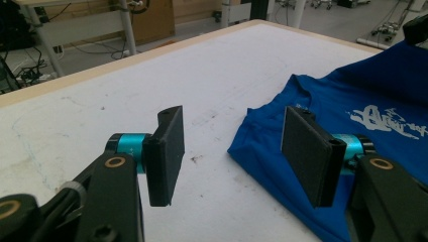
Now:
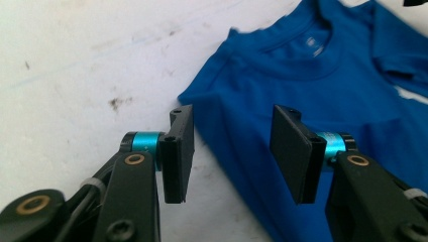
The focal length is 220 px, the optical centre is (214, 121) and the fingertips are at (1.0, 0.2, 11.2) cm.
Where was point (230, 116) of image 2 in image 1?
[259, 156]
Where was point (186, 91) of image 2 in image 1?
[231, 147]
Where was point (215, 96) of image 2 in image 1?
[248, 145]
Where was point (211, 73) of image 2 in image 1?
[242, 135]
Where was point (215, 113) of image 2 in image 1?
[250, 156]
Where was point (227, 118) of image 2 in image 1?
[258, 157]
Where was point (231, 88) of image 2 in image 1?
[256, 141]
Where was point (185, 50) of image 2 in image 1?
[223, 125]
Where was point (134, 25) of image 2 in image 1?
[191, 116]
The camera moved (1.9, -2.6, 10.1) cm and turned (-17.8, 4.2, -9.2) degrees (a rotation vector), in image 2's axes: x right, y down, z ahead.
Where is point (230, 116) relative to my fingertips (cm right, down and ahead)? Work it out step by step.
Same point in image 1: (259, 156)
Lens distortion: small
With the camera's turn undone = (259, 156) rotated by (17.8, -4.2, 9.2) degrees = (242, 93)
Parallax in y = 93 - 116 = -23 px
Pixels from centre = 93 - 121 = -28 px
Depth = (focal length · move down - pixels from centre · move ahead) / parallax = (220 · (-2.6) - (-28) · 10.1) / (-23) = (-572 - (-282.8)) / (-23) = -289.2 / (-23) = 12.6 cm
Right of the camera = (x - centre x) · depth / focal length = (230 - 214) · 12.6 / 220 = 0.9 cm
Down from the camera = (y - centre y) · depth / focal length = (116 - 121) · 12.6 / 220 = -0.3 cm
From the fingertips = (right, down, depth) - fingertips = (0.9, -0.3, 12.6) - (1.0, 0.2, 11.2) = (-0.1, -0.5, 1.4) cm
Between the fingers? no
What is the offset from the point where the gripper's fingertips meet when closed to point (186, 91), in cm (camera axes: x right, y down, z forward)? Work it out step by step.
Same point in image 1: (231, 147)
Lens distortion: small
With the camera's turn undone = (231, 147) rotated by (17.8, -4.2, 9.2) degrees = (216, 79)
Parallax in x = 216 - 186 = 30 px
Pixels from centre = 216 - 214 = 2 px
Depth = (focal length · move right - pixels from centre · move ahead) / parallax = (220 · 1.9 - 2 · 10.1) / 30 = (418 - 20.2) / 30 = 397.8 / 30 = 13.3 cm
Right of the camera = (x - centre x) · depth / focal length = (186 - 214) · 13.3 / 220 = -1.7 cm
Down from the camera = (y - centre y) · depth / focal length = (91 - 121) · 13.3 / 220 = -1.8 cm
From the fingertips = (right, down, depth) - fingertips = (-1.7, -1.8, 13.3) - (1.0, 0.2, 11.2) = (-2.7, -2.0, 2.1) cm
Between the fingers? no
